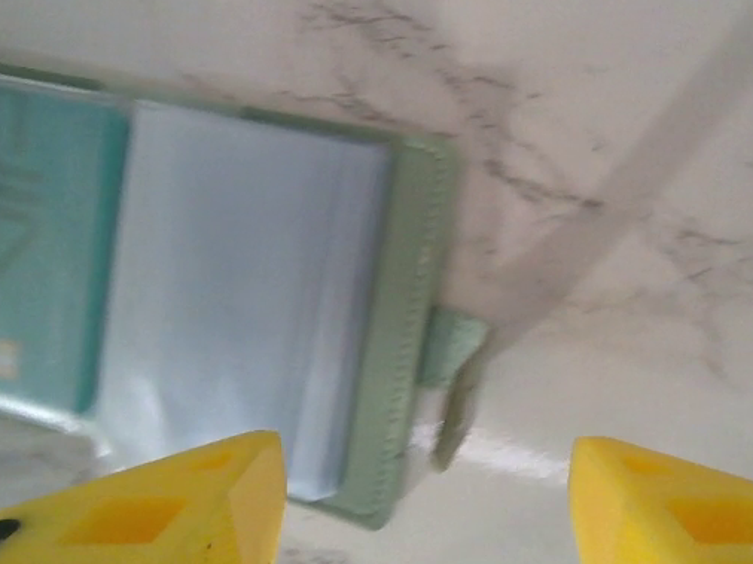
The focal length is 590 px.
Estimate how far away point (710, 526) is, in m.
0.071
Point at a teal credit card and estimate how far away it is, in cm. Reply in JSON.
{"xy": [34, 151], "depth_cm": 15.6}
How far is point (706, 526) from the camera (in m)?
0.071
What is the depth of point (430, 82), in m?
0.146
